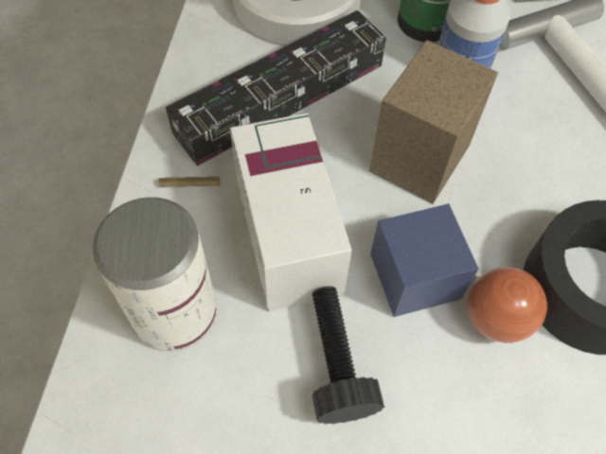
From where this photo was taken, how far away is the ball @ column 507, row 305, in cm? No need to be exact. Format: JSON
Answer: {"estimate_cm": 47}
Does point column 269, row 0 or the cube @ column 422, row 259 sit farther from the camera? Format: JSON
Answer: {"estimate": "point column 269, row 0"}
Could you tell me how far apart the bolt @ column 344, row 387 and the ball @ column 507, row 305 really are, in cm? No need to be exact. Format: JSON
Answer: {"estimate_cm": 13}
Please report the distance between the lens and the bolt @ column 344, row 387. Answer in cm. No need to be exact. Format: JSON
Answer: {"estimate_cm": 44}
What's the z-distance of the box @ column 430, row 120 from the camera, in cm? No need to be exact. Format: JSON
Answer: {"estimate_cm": 49}
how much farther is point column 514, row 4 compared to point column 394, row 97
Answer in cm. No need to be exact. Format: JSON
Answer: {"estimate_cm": 19}
